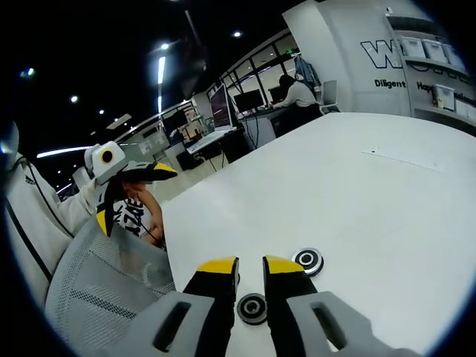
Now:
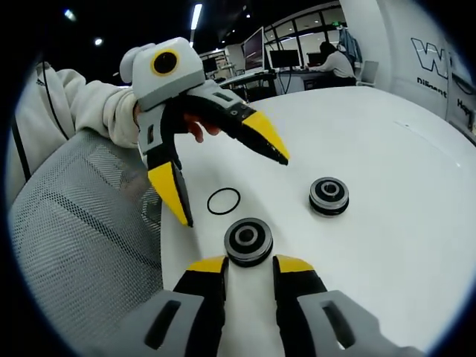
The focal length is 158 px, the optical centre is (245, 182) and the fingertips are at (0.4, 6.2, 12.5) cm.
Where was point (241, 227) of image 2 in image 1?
[246, 301]
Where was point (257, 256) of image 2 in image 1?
[259, 319]
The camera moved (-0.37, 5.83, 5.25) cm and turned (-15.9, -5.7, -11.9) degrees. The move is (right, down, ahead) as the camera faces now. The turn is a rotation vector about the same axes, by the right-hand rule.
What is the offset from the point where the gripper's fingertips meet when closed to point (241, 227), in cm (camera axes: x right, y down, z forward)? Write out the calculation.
In image 1: (246, 301)
Lens distortion: too large to triangulate
Estimated depth: about 13.4 cm
Right of the camera = (x - centre x) * depth / focal length = (241 - 245) * 13.4 / 158 = -0.3 cm
Down from the camera = (y - centre y) * depth / focal length = (227 - 182) * 13.4 / 158 = 3.8 cm
From the fingertips = (right, down, depth) - fingertips = (-0.3, 3.8, 13.4) - (0.4, 6.2, 12.5) = (-0.7, -2.4, 0.9) cm
If I closed now, would that point be between the fingertips? no
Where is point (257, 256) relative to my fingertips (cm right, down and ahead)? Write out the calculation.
In image 1: (259, 319)
Lens distortion: too large to triangulate
Estimated depth: about 11.2 cm
Right of the camera: about 0.9 cm
Down from the camera: about 5.7 cm
From the fingertips = (right, down, depth) - fingertips = (0.9, 5.7, 11.2) - (0.4, 6.2, 12.5) = (0.5, -0.5, -1.3) cm
If I closed now, would that point be between the fingertips? yes
